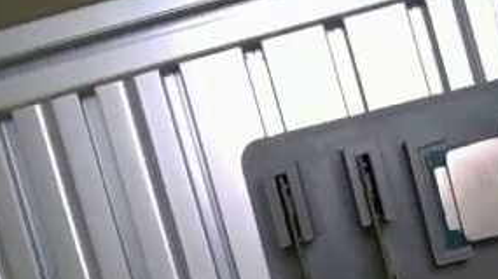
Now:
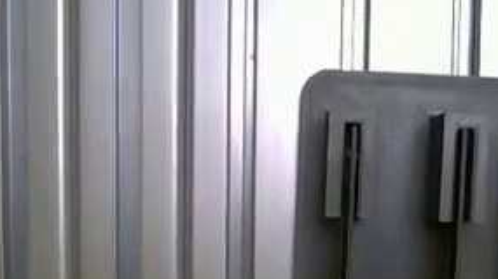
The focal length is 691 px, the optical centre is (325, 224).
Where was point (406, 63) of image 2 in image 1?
[312, 117]
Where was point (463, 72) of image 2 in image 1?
[357, 110]
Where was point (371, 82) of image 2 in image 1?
[287, 141]
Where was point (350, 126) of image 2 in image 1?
[278, 178]
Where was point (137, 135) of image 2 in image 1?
[131, 228]
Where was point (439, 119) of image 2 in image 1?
[343, 153]
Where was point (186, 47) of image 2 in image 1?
[148, 154]
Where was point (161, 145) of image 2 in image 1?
[151, 230]
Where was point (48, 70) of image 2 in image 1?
[54, 200]
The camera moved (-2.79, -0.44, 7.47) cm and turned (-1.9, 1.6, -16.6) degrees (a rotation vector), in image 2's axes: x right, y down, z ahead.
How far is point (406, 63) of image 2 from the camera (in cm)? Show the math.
In image 1: (312, 117)
Lens distortion: small
Corrected for the turn = (312, 117) rotated by (1.9, -1.6, 16.6) degrees = (327, 92)
Parallax in x = 327 - 406 = -79 px
Pixels from centre = 327 - 325 = 2 px
Depth = (focal length * move right - pixels from centre * move ahead) / parallax = (691 * (-2.79) - 2 * 7.47) / (-79) = (-1927.89 - 14.94) / (-79) = -1942.83 / (-79) = 24.6 cm
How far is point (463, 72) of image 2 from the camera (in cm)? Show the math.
In image 1: (357, 110)
Lens distortion: small
Corrected for the turn = (357, 110) rotated by (1.9, -1.6, 16.6) degrees = (373, 98)
Parallax in x = 373 - 463 = -90 px
Pixels from centre = 373 - 325 = 48 px
Depth = (focal length * move right - pixels from centre * move ahead) / parallax = (691 * (-2.79) - 48 * 7.47) / (-90) = (-1927.89 - 358.56) / (-90) = -2286.45 / (-90) = 25.4 cm
